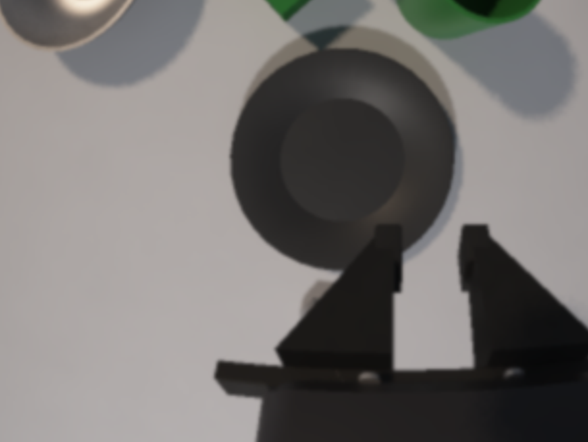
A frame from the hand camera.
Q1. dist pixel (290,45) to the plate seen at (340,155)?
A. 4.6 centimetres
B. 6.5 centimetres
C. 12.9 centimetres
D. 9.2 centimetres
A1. D

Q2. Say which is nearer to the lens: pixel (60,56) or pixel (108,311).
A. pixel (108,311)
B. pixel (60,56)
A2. B

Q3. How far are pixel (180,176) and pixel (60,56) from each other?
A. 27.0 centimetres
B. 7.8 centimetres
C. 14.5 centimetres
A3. C

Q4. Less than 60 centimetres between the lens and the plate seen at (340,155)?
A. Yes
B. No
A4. A

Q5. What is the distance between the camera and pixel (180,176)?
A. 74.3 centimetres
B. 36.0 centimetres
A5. B

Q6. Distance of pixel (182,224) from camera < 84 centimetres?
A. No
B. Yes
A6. B

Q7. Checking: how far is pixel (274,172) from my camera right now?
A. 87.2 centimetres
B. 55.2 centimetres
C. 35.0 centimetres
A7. C

